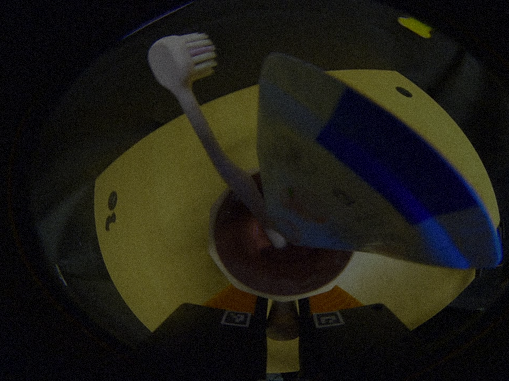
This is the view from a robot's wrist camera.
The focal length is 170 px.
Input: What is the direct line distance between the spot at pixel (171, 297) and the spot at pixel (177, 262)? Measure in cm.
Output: ~9.5 cm
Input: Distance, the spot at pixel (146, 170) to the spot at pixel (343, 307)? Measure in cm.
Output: 41.7 cm
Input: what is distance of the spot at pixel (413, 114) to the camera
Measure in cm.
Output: I'd estimate 22.7 cm.
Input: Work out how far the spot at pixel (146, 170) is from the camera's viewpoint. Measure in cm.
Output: Somewhere near 33.1 cm.
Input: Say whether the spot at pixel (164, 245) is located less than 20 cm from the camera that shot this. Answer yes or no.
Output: no
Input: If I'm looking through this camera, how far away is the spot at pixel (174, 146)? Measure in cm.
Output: Somewhere near 32.9 cm.
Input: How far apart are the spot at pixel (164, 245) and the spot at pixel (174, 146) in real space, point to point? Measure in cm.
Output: I get 22.4 cm.
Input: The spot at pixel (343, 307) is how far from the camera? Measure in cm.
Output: About 5.9 cm from the camera.
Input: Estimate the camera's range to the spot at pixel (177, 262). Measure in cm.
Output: Maybe 25.0 cm.
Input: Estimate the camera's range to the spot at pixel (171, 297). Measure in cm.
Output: I'd estimate 23.3 cm.
